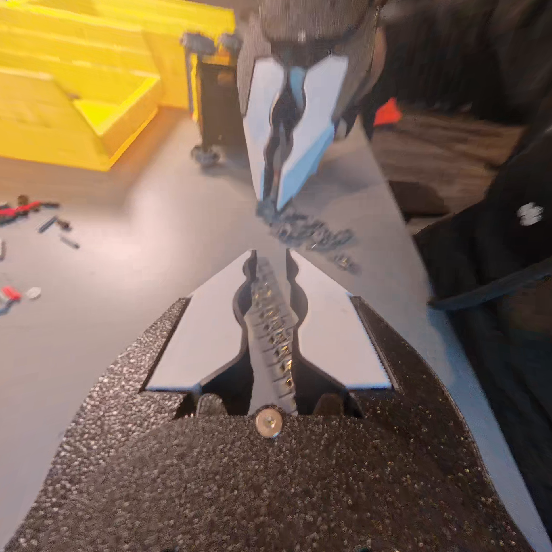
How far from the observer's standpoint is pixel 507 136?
235.5 centimetres

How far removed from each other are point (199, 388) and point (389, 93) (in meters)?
0.369

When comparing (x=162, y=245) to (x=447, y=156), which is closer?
(x=162, y=245)

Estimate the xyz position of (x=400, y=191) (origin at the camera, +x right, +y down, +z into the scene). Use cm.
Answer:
(24.9, -16.9, 46.2)

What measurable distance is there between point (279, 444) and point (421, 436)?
0.108ft

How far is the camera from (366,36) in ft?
0.471

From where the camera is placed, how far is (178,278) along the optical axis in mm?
225

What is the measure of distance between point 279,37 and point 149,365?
20.9 centimetres

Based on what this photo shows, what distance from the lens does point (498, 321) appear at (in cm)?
18.8

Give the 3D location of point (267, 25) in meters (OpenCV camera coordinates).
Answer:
(-0.006, -0.170, 0.157)

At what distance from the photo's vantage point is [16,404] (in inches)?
6.15

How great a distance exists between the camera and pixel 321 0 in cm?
14.8

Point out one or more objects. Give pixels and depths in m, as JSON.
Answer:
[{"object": "assembled grey track strip", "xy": [273, 322], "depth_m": 0.210}]

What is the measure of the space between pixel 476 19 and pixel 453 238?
0.748 feet

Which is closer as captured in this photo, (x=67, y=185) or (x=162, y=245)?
(x=162, y=245)

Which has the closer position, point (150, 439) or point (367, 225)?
point (150, 439)

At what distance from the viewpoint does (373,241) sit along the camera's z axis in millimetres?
285

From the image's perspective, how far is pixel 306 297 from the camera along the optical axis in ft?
0.317
